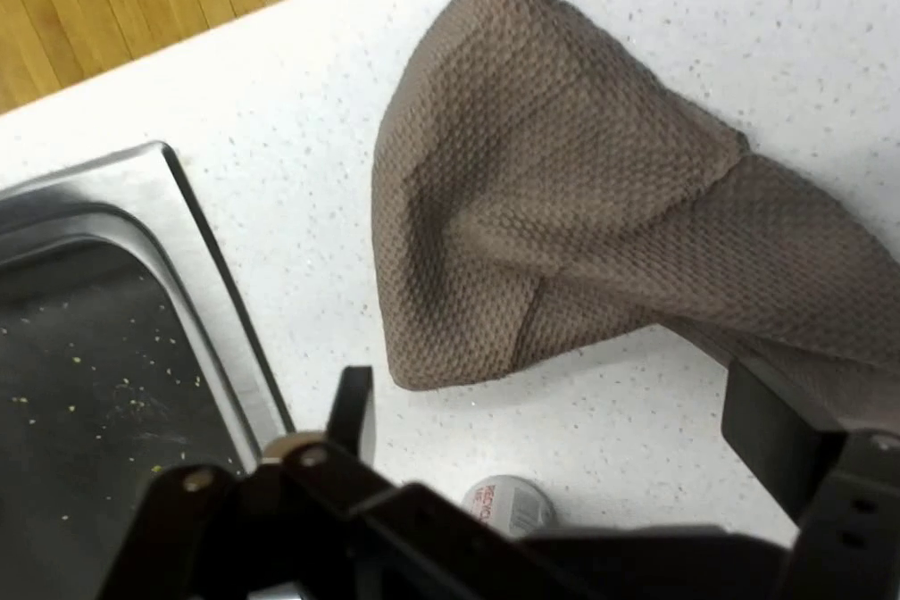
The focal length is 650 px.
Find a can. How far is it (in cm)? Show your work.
Pixel: (506, 503)
Endpoints: (474, 484), (549, 526)
Span in pixels = sqrt((549 - 474)**2 + (526 - 484)**2) = 86 px
Physical span ~ 5.1 cm
Depth = focal length * physical span / span in pixels = 650 * 5.1 / 86 = 38.5 cm
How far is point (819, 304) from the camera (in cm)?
28.3
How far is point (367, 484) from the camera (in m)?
0.105
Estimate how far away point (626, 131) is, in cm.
29.2
